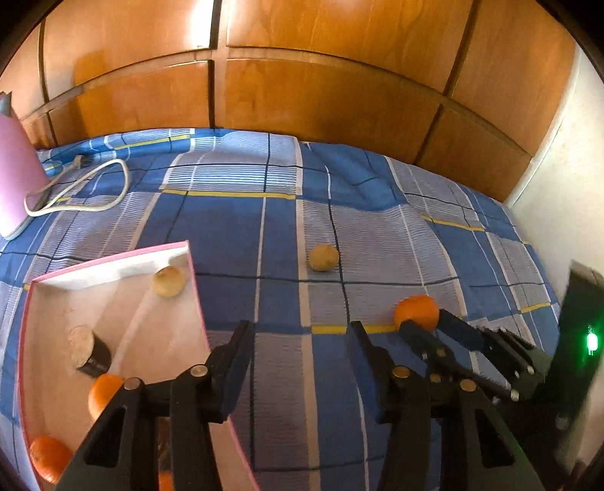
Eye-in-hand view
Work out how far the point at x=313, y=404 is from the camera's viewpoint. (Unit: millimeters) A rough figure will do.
135 millimetres
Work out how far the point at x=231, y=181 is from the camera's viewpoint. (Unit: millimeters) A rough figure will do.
268 millimetres
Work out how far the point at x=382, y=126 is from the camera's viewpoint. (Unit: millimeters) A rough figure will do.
357 millimetres
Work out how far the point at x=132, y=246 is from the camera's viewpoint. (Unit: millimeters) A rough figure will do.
189 millimetres
